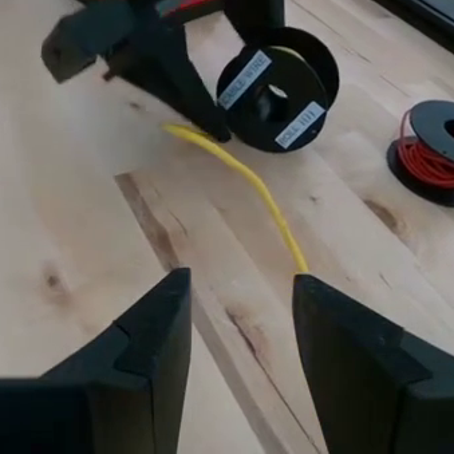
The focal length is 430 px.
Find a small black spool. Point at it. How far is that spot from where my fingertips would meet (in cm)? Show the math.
Where the fingertips would meet: pixel (246, 289), depth ≈ 10.9 cm
Small black spool: pixel (277, 83), depth ≈ 24.6 cm
Ahead = object depth − fingertip depth = 24.6 − 10.9 = 13.7 cm
Right of the fingertips ≈ 3.1 cm
Down from the fingertips ≈ -9.3 cm
Distance = √(ahead² + right² + down²) = √(13.7² + 3.1² + (-9.3)²) = 16.8 cm
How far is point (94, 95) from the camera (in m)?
0.29
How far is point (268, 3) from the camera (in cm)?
26.1
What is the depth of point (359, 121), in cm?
31.8
